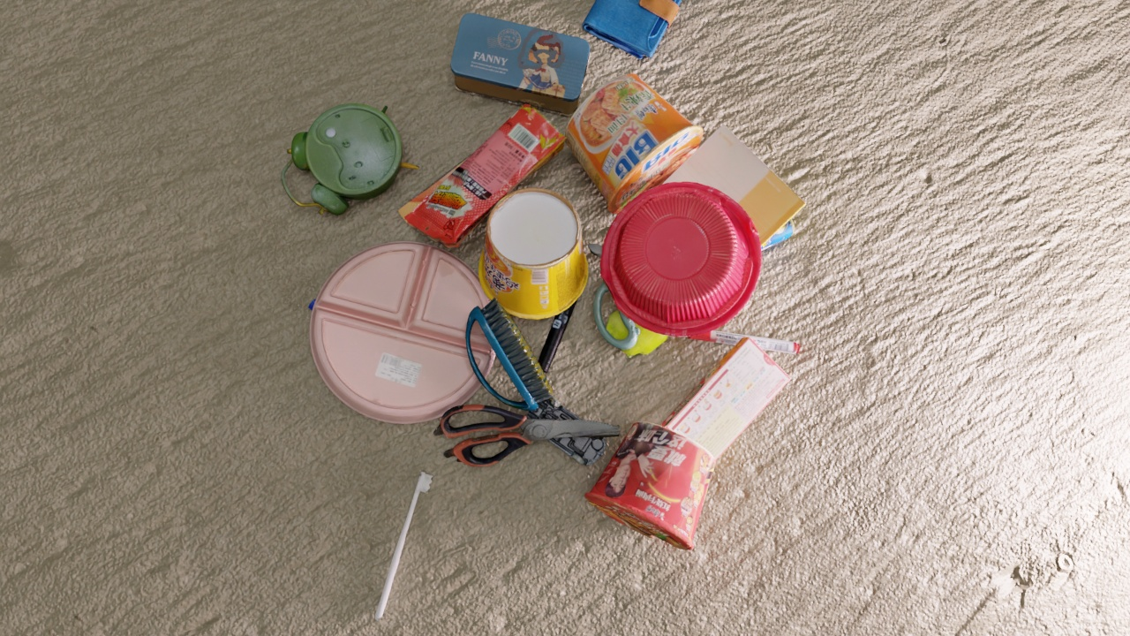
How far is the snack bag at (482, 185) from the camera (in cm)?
100.4
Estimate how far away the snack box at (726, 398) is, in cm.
101.4
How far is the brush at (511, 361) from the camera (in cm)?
97.2
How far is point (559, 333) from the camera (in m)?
1.012
